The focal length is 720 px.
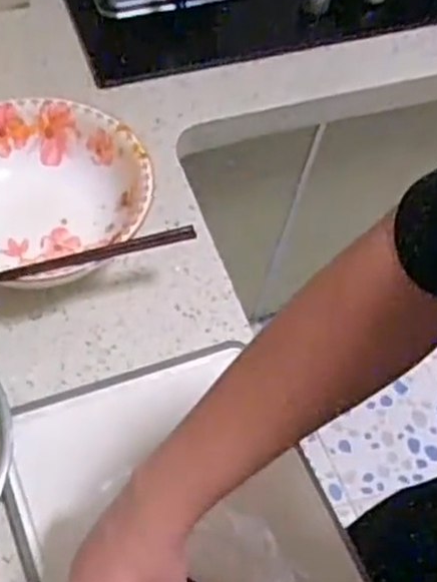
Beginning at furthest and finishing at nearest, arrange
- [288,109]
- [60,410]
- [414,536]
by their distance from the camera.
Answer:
[288,109]
[414,536]
[60,410]

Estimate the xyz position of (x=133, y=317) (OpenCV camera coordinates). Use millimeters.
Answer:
(-96, 30, 800)

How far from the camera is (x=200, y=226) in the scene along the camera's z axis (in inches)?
33.99

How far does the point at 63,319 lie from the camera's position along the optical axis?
790mm

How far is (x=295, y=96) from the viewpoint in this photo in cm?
102.2

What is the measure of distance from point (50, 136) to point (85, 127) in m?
0.047

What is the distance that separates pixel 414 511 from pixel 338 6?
0.796m

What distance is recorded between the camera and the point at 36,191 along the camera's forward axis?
0.849 m

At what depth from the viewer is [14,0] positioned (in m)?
1.043

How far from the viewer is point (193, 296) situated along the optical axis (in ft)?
2.691

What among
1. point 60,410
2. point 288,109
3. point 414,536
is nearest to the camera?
point 60,410

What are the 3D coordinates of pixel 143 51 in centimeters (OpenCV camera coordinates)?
(-12.5, -37.8, 118.7)

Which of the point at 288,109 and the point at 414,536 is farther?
the point at 288,109

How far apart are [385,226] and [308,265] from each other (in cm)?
114.5

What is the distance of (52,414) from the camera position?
0.713 m

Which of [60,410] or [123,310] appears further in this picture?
[123,310]

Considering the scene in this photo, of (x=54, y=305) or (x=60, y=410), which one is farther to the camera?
(x=54, y=305)

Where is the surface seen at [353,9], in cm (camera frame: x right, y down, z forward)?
(20.0, -43.5, 122.9)

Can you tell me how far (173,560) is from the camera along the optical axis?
0.484m

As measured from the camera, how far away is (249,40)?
48.81 inches

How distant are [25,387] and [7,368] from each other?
0.030m

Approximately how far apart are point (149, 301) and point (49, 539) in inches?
11.48

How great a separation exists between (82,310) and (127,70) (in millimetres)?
559
